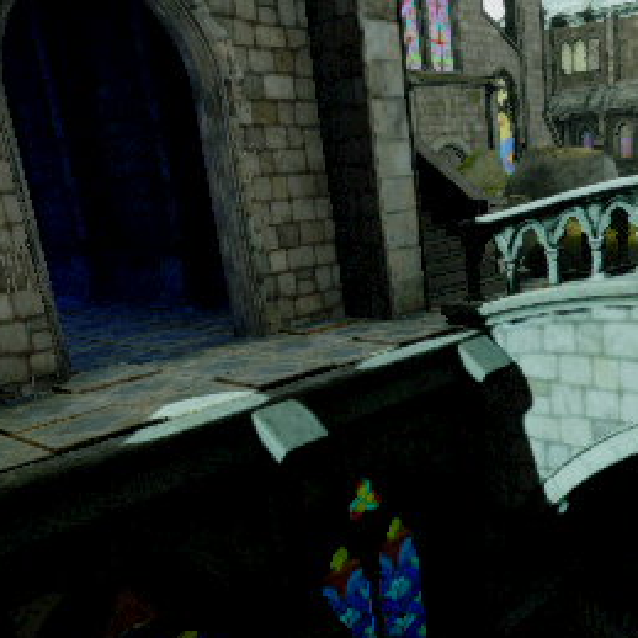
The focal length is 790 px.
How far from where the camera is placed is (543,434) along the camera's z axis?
409 inches

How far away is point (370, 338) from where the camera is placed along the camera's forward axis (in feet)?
34.9

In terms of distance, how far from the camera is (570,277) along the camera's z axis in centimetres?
1300

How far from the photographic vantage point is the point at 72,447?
24.7 ft

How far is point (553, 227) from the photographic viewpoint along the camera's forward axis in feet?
32.4

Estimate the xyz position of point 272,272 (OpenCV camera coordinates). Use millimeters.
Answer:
(-564, -613, 11924)

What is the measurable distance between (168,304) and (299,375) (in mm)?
6775

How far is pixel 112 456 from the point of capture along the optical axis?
24.1 feet

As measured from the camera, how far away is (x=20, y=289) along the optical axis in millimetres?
9840

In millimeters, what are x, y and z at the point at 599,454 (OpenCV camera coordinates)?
(3648, 1761, 9673)

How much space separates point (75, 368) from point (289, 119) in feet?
14.7

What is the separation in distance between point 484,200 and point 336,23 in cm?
376

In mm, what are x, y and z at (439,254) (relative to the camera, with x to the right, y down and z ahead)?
(2130, -1072, 13683)

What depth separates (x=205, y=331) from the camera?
41.7 feet

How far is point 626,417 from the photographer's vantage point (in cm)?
928

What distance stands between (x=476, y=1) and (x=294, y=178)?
29.7m

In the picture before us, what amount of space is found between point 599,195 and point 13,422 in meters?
6.81
